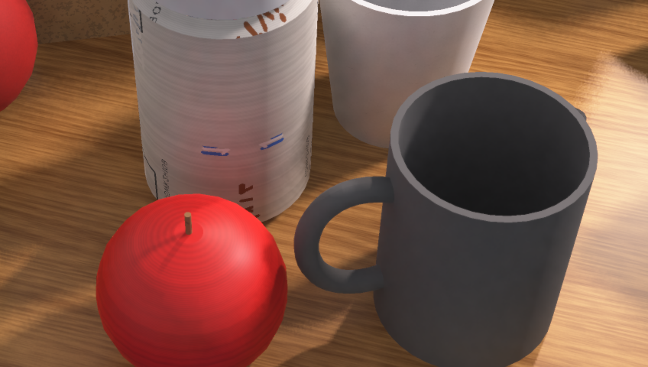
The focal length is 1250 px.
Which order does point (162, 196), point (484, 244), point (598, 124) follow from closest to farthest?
1. point (484, 244)
2. point (162, 196)
3. point (598, 124)

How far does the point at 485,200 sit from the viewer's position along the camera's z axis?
0.545m

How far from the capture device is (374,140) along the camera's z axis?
23.35 inches

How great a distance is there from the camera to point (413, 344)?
512 millimetres

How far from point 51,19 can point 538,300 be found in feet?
0.947

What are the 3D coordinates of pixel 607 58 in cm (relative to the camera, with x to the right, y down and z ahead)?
(14.6, -6.4, 64.5)

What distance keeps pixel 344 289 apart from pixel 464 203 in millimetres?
75

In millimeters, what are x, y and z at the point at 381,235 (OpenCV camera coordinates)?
(23, 21, 502)

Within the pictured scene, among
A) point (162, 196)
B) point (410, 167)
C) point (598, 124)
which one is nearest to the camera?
point (410, 167)

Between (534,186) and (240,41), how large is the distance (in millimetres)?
141

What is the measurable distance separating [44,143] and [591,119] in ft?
0.867

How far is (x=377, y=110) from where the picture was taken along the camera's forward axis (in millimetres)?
574

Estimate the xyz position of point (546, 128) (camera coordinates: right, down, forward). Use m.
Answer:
(0.089, -0.022, 0.498)

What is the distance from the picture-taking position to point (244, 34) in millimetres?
470

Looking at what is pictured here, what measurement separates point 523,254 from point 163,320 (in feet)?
0.439

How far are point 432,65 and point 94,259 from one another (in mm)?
170

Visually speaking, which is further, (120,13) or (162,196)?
(120,13)

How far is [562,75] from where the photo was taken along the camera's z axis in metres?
0.635

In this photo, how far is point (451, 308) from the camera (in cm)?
48.4

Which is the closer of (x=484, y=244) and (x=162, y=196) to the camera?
(x=484, y=244)

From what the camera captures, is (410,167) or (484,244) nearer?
(484,244)

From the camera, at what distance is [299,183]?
21.98 inches

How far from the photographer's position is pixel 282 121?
51.5 centimetres
